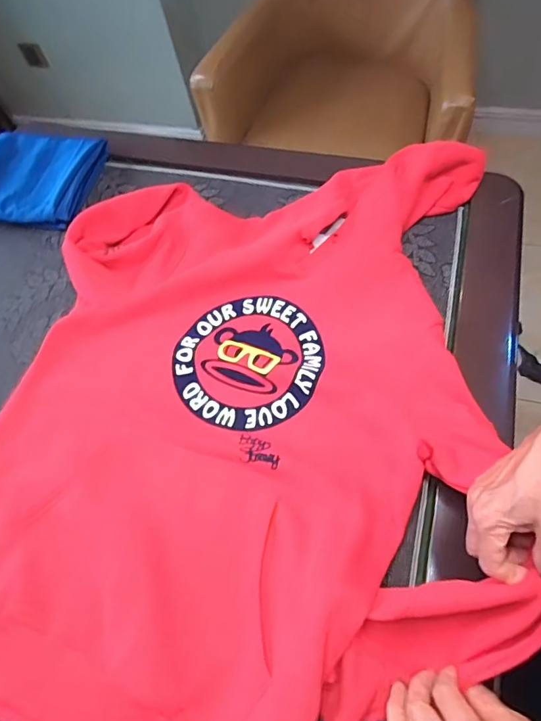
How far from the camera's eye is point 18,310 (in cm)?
69.2

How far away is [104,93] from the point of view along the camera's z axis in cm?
168.6

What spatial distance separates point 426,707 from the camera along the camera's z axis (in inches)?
14.46

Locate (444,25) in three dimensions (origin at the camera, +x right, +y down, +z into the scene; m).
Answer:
(0.486, -0.934, 1.209)

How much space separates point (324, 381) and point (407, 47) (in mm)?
1241

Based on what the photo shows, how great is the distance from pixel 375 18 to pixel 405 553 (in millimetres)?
1377

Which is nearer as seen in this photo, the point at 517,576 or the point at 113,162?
the point at 517,576

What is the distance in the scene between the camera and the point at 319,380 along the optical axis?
0.57m

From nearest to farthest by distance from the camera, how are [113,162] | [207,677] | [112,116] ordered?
[207,677] → [113,162] → [112,116]

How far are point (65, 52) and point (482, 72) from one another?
1373mm

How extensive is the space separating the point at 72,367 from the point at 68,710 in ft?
1.19

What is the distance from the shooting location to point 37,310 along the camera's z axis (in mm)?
688

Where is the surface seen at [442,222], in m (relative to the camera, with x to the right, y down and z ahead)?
(0.260, -0.209, 0.666)

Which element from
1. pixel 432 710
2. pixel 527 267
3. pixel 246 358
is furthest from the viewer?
pixel 527 267

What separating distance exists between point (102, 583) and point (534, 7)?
1.61m

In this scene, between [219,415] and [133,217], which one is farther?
[133,217]

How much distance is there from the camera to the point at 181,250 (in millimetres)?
678

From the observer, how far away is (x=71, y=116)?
1.79 m

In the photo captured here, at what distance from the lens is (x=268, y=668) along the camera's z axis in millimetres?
439

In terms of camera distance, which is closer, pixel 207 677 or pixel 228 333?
pixel 207 677

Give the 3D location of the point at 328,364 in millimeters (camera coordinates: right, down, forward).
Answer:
(76, 2, 579)

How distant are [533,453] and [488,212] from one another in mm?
478

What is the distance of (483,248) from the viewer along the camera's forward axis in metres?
0.72
